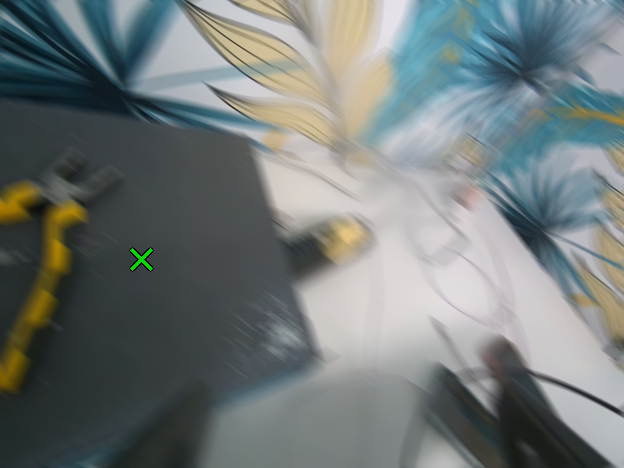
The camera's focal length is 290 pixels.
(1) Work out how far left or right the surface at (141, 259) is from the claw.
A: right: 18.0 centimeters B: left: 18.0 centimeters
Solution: B
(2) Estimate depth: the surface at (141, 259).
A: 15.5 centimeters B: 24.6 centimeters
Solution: B
